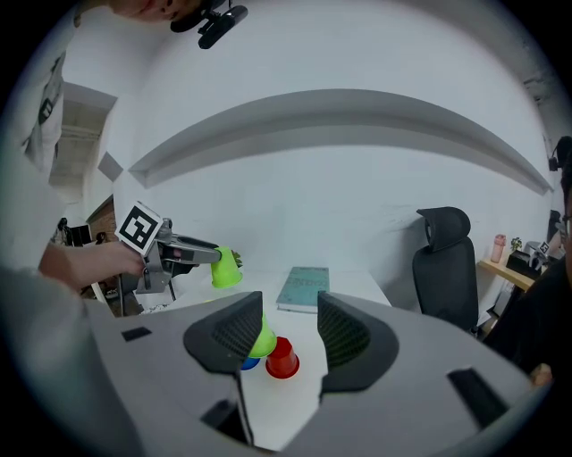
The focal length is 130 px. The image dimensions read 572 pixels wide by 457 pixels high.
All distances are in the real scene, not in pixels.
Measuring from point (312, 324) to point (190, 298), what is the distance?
19.02 inches

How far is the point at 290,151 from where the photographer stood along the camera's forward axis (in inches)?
21.23

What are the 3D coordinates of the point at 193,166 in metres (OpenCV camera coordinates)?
(-0.540, -0.342, 0.634)

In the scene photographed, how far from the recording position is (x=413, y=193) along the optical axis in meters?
0.473

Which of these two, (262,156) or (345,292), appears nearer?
(345,292)

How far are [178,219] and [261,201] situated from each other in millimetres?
595

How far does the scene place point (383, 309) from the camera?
6.7 centimetres

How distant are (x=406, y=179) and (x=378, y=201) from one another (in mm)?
172

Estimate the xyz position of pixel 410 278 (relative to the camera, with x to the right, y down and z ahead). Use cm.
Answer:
(62.8, 26.5, 53.8)

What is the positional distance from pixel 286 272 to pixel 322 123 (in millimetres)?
704

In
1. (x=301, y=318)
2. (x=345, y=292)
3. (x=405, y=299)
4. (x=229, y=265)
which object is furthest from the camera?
(x=405, y=299)

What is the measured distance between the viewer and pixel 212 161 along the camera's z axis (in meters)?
0.609

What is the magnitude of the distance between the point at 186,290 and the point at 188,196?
696 millimetres

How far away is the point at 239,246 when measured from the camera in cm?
66.9

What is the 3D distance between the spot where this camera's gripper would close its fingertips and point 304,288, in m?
0.395

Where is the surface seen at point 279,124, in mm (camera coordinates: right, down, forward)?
(-45, -459, 521)

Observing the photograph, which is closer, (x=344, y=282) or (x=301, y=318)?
(x=301, y=318)

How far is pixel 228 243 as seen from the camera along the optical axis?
678 mm

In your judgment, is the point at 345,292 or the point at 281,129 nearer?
the point at 345,292

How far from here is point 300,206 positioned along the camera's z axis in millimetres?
578

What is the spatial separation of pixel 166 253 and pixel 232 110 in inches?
21.24

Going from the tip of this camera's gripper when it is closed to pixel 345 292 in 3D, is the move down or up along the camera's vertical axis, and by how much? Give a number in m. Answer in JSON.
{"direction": "down", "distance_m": 0.191}

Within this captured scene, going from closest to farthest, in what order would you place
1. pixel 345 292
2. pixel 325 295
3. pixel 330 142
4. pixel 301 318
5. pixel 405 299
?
pixel 325 295, pixel 301 318, pixel 345 292, pixel 330 142, pixel 405 299

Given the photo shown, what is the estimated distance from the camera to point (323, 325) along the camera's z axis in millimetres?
96

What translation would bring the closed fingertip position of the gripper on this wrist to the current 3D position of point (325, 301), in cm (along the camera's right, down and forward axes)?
(3.5, 0.5, -1.1)

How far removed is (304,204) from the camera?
1.882ft

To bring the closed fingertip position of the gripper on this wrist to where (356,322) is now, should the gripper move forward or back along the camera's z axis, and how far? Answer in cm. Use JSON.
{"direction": "back", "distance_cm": 4.4}
